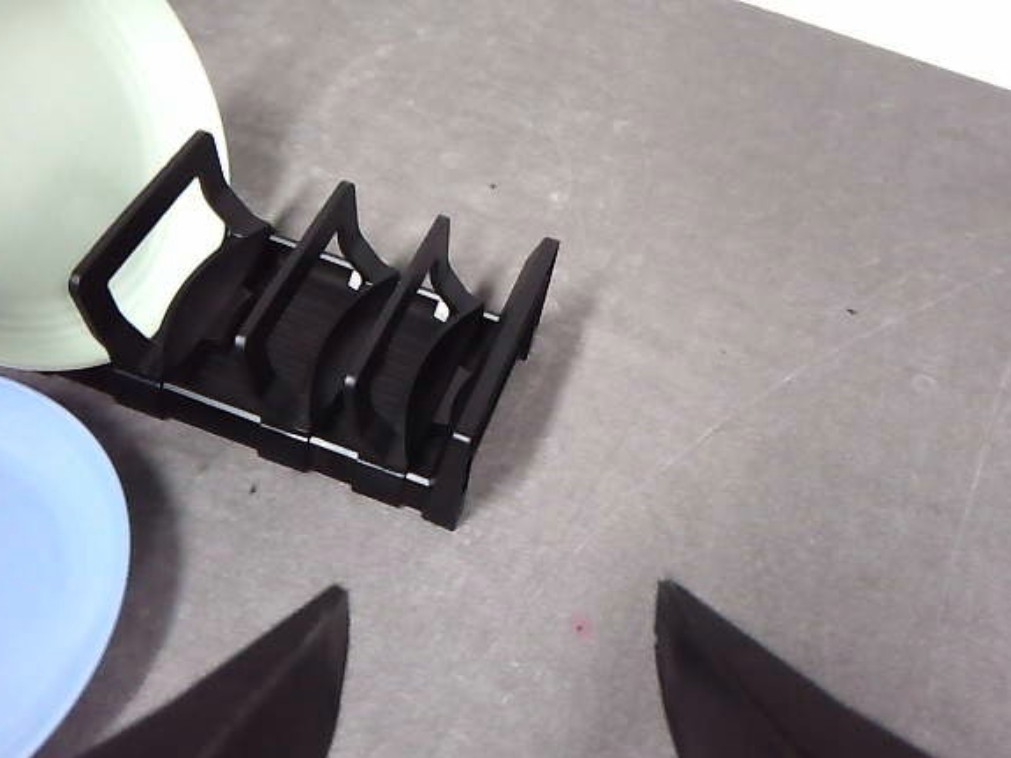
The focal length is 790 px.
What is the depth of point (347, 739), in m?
0.311
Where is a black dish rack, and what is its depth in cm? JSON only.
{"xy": [359, 373], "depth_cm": 30.9}
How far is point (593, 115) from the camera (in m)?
0.537
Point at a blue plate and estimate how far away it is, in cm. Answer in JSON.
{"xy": [27, 546], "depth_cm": 32.5}
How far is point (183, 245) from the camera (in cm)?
38.7
